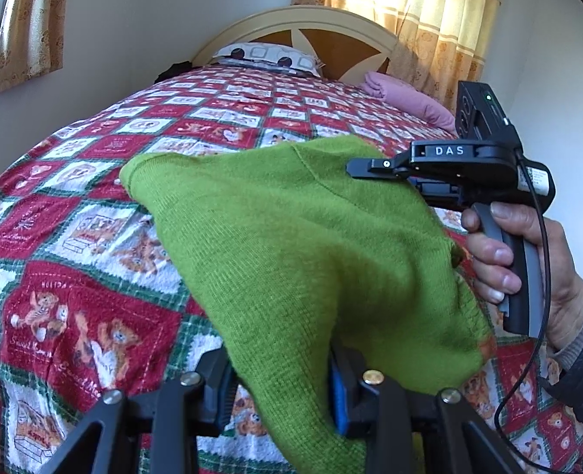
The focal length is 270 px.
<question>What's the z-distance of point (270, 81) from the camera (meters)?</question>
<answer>Somewhere near 0.990 m.</answer>
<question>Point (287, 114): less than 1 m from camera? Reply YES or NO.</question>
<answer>YES.</answer>
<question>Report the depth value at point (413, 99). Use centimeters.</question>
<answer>I'd say 123.7 cm.</answer>
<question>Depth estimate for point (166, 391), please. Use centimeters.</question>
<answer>Approximately 6.4 cm.</answer>
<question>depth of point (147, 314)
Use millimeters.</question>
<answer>156 mm from the camera.</answer>
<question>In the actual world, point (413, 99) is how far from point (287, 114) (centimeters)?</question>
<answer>Best guess: 107.5 cm.</answer>
